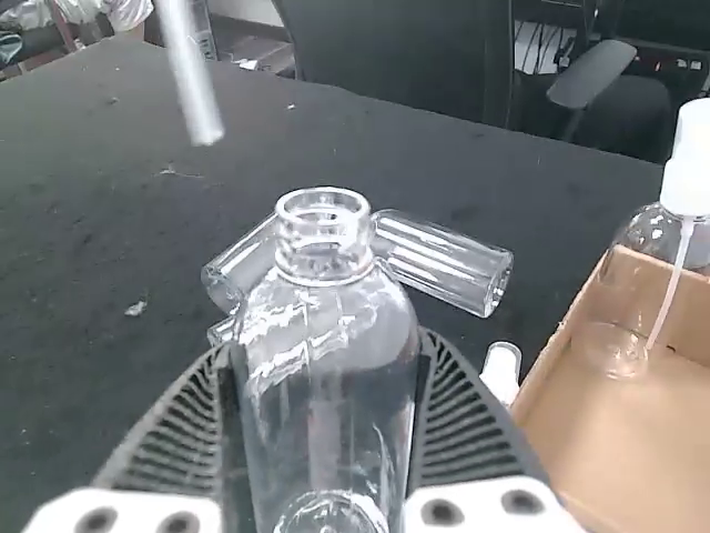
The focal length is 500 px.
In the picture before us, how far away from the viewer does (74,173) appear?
410 millimetres

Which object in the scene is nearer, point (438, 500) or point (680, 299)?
point (438, 500)

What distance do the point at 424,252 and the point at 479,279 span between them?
0.035m

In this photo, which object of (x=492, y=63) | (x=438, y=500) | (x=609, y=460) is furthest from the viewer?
(x=492, y=63)

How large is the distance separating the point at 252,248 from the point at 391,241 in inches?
3.25

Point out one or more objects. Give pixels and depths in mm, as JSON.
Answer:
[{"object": "bottle", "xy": [321, 289], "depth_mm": 105}]

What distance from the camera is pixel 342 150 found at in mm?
415

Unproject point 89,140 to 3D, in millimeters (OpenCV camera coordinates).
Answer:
(-229, -106, 448)

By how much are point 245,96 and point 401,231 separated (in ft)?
0.907

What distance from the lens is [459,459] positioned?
0.278ft

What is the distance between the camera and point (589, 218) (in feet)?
1.108

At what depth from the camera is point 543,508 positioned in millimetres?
75

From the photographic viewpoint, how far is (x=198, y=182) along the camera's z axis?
0.388 m

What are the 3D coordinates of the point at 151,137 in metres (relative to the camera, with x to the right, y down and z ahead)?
(-0.173, -0.108, 0.446)

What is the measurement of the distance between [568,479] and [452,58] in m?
0.564

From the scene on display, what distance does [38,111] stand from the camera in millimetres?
499

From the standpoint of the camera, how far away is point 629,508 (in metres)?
0.209

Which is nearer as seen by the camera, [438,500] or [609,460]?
[438,500]
